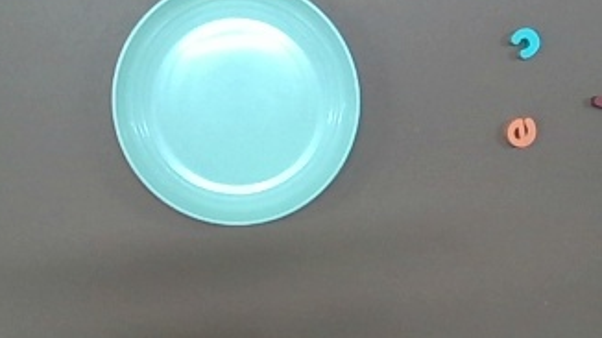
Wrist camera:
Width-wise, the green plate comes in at 19.9 centimeters.
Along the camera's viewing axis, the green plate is 59.4 centimeters out.
